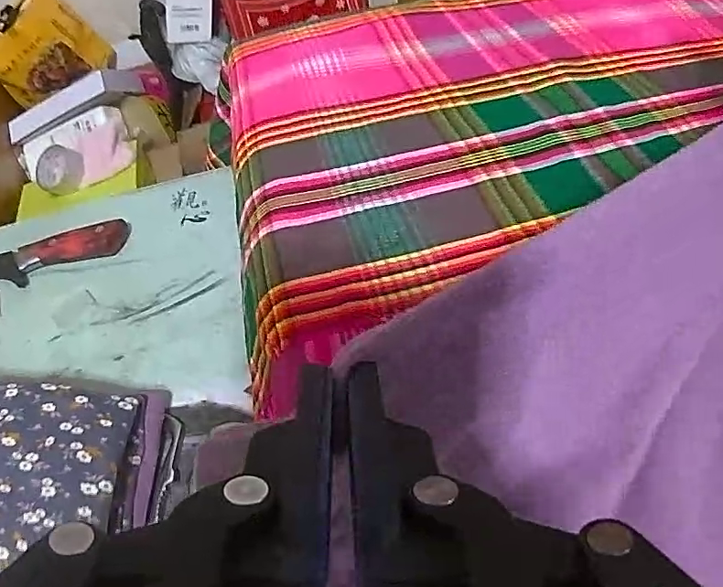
depth at the spot at pixel (289, 443) (centimetres): 9.3
depth at the spot at pixel (325, 263) (centimetres): 26.4
range the spot at pixel (305, 175) to the spot at pixel (289, 443) (centimetres): 23.3
3D dist the spot at pixel (128, 187) to the spot at pixel (227, 521) (centimetres): 96.3
